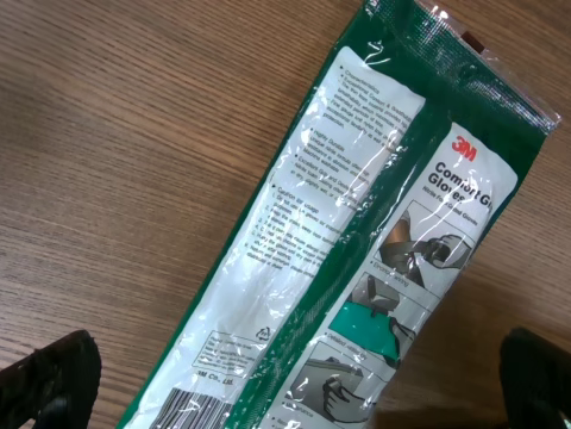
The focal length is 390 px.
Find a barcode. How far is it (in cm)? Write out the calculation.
Location: (193, 410)
Edge pixels: (162, 408), (231, 408)
Span in pixels = 231 - 162 = 69 px
True span: about 3.6 cm
Depth = focal length * true span / span in pixels = 390 * 3.6 / 69 = 20.3 cm
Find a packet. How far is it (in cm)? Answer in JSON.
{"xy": [407, 154], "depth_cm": 20.3}
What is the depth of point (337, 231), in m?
0.204
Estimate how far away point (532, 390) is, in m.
0.075
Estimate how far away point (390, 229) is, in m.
0.211
